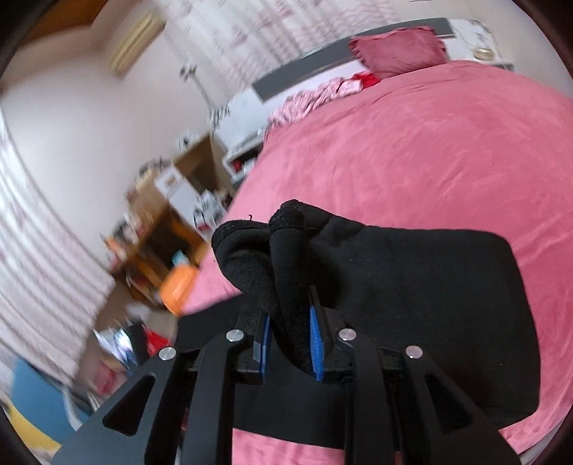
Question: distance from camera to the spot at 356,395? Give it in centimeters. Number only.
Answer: 4.9

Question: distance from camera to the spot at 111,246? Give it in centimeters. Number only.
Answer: 97.5

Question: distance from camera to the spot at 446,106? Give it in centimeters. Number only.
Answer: 46.9

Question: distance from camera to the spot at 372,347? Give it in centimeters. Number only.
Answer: 7.0

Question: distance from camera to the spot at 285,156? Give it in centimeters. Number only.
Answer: 80.1

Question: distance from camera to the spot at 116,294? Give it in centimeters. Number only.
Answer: 108.7

